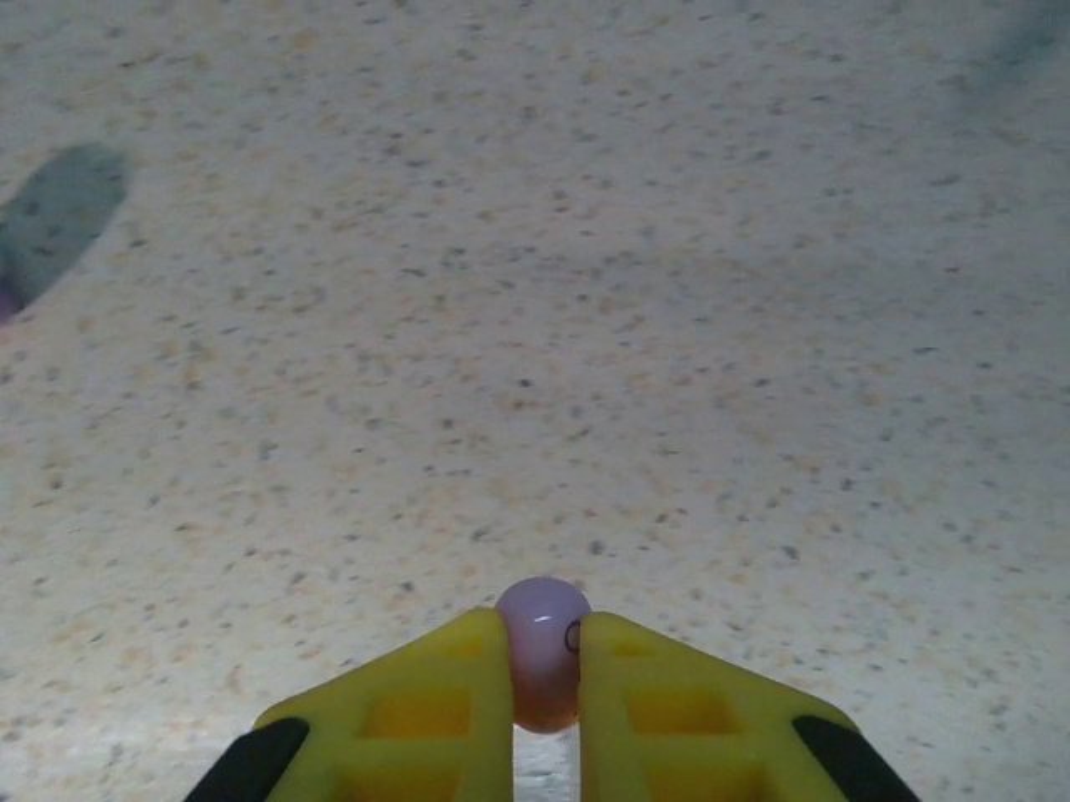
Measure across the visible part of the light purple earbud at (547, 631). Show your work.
Real size ≈ 2.0 cm
Edges: (538, 576), (563, 728)
Size in the image = √((563 - 538)² + (728 - 576)²) = 154 px
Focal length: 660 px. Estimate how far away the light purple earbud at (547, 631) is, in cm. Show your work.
Distance from the camera = focal length · real size / size in the image = 660 · 2.0 / 154 = 8.6 cm
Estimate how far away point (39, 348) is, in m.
0.150
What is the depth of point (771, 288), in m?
0.168
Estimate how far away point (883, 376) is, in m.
0.170
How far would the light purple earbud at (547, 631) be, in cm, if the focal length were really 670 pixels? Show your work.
Distance from the camera = focal length · real size / size in the image = 670 · 2.0 / 154 = 8.7 cm
